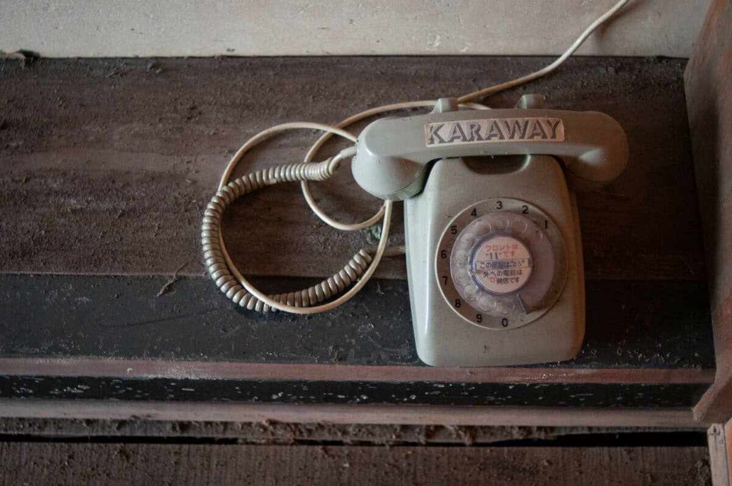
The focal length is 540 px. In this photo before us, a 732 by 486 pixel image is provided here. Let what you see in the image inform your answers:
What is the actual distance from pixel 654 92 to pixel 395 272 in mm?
488

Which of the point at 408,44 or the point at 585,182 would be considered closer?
the point at 585,182

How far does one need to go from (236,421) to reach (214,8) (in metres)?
0.68

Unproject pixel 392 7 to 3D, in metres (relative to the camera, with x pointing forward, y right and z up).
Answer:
(0.87, 0.04, 0.38)

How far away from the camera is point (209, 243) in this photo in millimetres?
748

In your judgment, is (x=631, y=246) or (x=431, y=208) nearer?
(x=431, y=208)

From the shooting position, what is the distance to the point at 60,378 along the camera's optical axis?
77 centimetres

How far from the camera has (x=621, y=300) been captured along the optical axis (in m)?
0.75

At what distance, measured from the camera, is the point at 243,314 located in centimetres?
76

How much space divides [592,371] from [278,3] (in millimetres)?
733

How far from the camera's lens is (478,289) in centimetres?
63

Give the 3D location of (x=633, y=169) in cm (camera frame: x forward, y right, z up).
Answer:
(80, 39, 11)

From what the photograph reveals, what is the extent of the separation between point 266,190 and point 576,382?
0.52 meters

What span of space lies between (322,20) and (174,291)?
0.49 m

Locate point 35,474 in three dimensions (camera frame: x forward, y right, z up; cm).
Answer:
(87, -53, -37)

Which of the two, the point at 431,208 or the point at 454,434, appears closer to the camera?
the point at 431,208

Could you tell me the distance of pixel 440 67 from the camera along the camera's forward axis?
33.9 inches

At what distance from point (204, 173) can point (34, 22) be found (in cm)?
40

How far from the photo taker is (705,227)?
29.8 inches

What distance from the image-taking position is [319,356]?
738 mm

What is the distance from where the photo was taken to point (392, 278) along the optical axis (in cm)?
77
